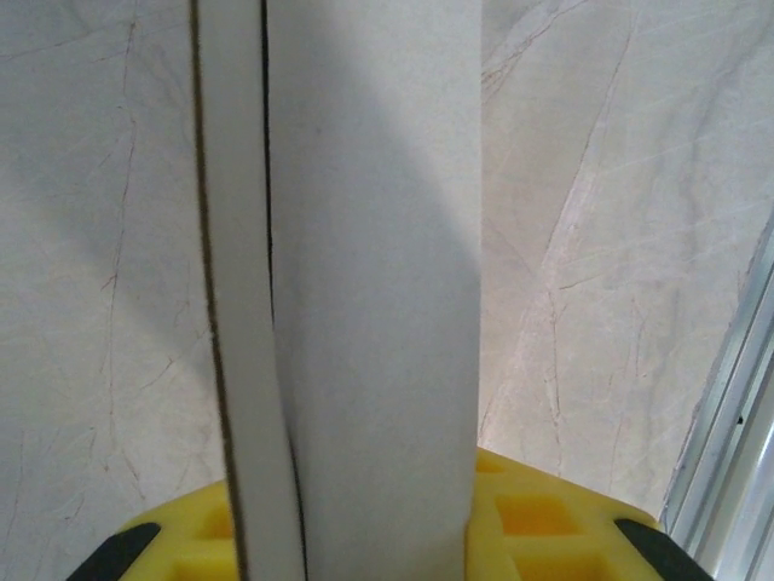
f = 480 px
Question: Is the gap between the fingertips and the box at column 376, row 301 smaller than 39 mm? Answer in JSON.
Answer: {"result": false}

